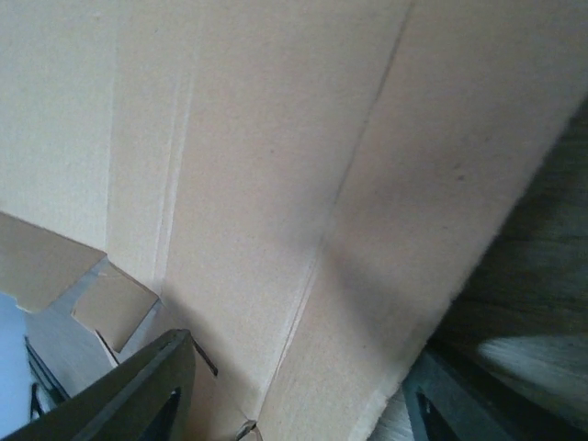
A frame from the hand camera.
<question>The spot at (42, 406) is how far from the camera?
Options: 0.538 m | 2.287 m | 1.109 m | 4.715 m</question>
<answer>0.538 m</answer>
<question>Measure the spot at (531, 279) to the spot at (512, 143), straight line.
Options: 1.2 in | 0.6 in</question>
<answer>1.2 in</answer>
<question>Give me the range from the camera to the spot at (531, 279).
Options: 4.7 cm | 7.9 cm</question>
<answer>7.9 cm</answer>
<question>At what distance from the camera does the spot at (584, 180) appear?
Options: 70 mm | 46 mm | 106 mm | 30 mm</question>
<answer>70 mm</answer>
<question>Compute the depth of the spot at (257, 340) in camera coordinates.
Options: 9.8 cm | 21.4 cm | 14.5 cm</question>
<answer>14.5 cm</answer>
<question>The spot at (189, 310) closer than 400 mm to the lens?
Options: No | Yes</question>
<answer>Yes</answer>
